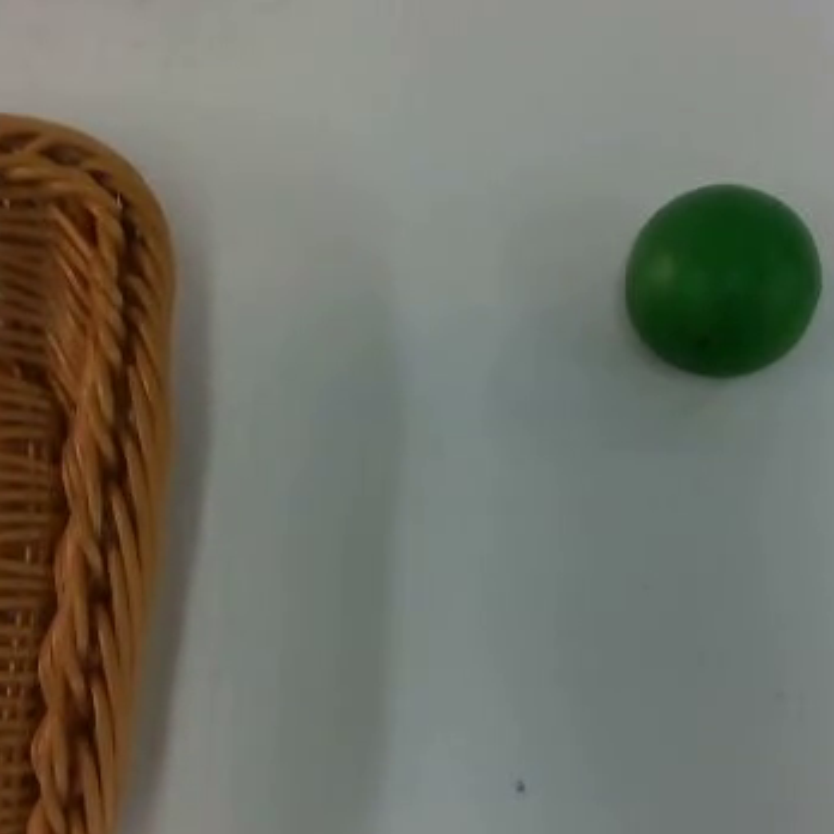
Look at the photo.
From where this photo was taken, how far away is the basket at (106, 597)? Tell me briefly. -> Roughly 11.5 inches.
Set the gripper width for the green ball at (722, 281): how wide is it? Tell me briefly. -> The green ball at (722, 281): about 1.7 inches.
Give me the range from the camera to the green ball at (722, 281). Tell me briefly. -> Somewhere near 13.0 inches.
